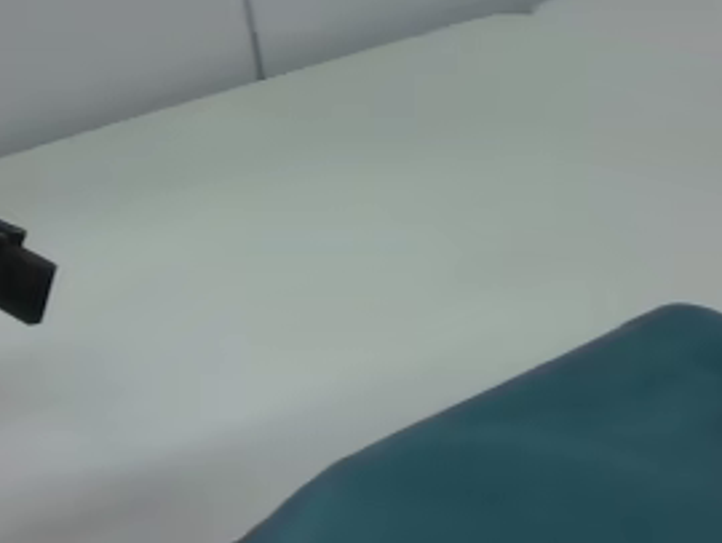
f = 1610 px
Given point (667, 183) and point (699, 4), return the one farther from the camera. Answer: point (699, 4)
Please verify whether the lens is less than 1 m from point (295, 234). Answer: yes
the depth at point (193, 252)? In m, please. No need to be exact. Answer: 0.74 m
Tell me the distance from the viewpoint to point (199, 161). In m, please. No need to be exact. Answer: 0.84 m
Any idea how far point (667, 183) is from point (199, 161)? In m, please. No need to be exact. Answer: 0.25 m
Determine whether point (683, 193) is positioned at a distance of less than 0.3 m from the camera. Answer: no
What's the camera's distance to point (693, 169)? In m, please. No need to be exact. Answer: 0.73 m
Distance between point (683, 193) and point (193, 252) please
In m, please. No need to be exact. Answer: 0.22 m
